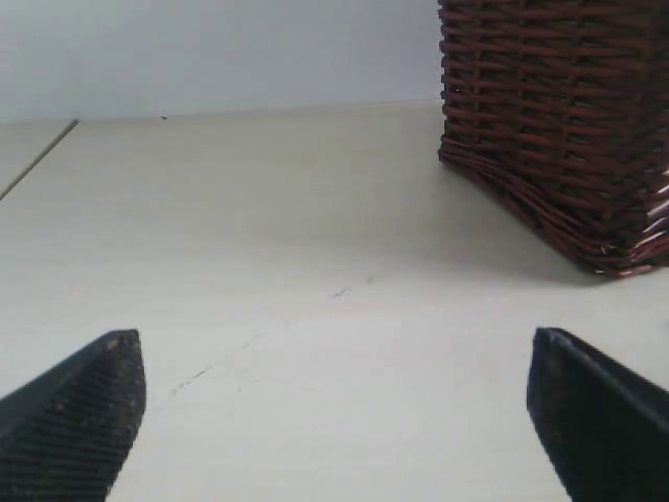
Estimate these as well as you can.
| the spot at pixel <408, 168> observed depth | 52.2 centimeters |
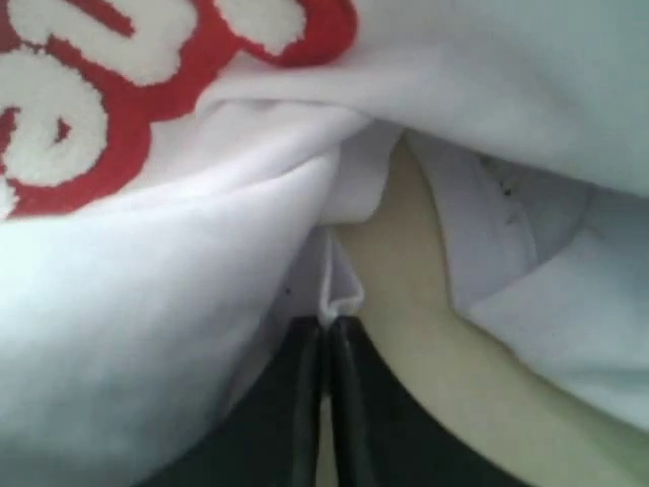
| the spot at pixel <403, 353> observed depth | 13.8 centimeters |
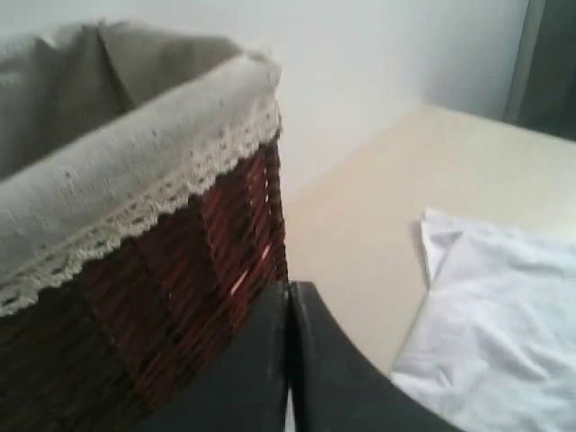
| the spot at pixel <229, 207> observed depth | 31.9 centimeters |
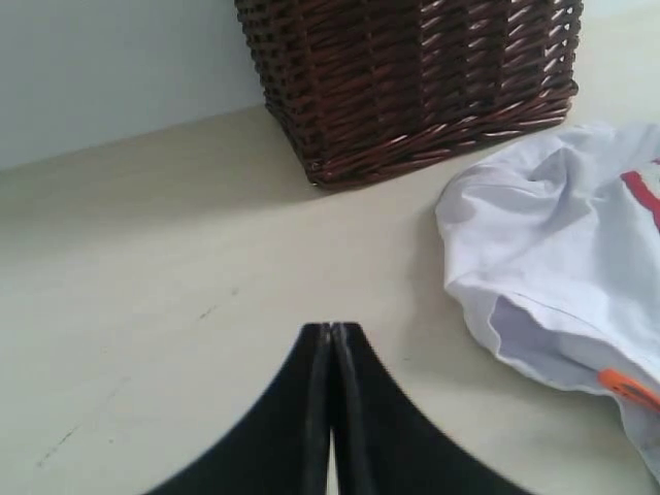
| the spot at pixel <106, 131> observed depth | 62.5 centimeters |
